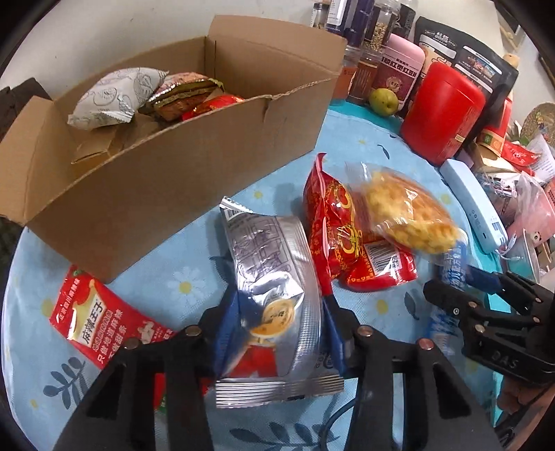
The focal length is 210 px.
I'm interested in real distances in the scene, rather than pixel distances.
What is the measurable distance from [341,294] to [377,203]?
65 millimetres

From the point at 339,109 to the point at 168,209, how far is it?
29.5 centimetres

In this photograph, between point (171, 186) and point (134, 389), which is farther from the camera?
point (171, 186)

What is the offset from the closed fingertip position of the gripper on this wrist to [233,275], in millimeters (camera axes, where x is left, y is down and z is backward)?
(28, -8, -5)

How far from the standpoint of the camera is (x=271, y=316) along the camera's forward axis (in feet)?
0.301

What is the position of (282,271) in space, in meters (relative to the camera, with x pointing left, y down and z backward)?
(-0.003, 0.018, -0.102)

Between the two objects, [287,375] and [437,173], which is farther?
[437,173]

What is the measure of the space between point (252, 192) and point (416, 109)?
0.277m

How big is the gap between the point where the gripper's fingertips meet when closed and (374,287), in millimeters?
70

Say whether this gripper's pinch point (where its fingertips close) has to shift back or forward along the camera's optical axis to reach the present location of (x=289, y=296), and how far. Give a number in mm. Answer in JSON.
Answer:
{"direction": "back", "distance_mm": 35}

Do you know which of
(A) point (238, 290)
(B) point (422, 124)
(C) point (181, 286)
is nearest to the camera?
(A) point (238, 290)

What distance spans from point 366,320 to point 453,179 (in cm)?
25.4

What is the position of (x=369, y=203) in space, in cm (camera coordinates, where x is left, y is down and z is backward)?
(-6.2, -2.1, -13.1)

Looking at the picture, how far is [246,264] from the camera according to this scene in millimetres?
105

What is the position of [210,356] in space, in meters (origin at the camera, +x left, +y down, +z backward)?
(0.024, 0.044, -0.065)

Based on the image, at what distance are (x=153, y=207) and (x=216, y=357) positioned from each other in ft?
0.289

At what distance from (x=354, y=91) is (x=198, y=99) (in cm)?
26.9

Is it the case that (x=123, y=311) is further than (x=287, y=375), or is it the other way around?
(x=123, y=311)

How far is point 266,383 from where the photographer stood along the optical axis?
0.076 m

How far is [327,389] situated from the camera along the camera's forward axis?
0.265ft

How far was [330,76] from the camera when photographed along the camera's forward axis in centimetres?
13.8

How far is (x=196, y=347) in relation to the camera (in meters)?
0.067

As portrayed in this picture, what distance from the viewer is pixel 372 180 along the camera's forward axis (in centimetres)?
13.9

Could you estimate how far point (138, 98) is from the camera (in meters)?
0.141

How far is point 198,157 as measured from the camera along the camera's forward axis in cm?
10.4

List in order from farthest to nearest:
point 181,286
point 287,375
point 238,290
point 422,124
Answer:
point 422,124 → point 181,286 → point 238,290 → point 287,375

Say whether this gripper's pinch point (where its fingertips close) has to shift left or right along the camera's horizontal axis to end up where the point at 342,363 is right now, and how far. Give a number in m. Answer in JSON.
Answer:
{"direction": "right", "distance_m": 0.025}
